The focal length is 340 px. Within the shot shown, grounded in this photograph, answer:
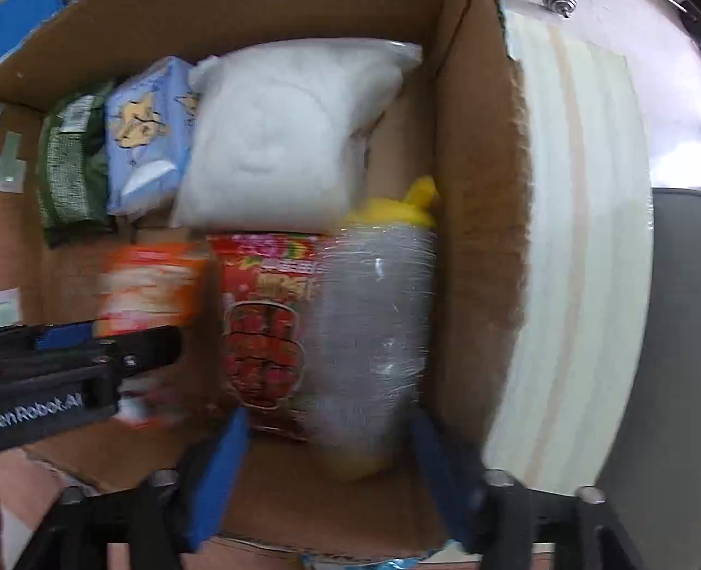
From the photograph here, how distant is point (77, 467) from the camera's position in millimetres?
110

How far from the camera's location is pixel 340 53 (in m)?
0.13

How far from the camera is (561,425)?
19.7 cm

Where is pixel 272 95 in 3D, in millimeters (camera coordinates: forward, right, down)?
(129, -32, -84)

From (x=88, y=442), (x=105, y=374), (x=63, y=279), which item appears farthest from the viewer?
(x=63, y=279)

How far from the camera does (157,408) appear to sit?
0.515ft

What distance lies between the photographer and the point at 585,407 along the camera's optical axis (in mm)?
194

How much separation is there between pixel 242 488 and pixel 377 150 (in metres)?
0.19

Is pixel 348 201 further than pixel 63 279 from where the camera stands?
No

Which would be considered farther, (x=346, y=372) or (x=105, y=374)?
(x=346, y=372)

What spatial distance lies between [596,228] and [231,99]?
233 millimetres

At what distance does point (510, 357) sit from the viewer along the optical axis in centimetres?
8.3

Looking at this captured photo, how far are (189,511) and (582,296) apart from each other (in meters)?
0.24

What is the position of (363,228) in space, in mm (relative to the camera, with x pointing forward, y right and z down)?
(143, 6, -24)

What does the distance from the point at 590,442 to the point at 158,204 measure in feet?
1.15

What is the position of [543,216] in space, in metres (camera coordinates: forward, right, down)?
(0.188, 0.123, -0.047)

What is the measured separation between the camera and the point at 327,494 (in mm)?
127

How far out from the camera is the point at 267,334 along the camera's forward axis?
0.522ft

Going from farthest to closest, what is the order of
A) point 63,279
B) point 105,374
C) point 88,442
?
1. point 63,279
2. point 88,442
3. point 105,374

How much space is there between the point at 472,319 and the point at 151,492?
0.11m

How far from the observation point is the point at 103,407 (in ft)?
0.32

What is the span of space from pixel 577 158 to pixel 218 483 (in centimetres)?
26.4
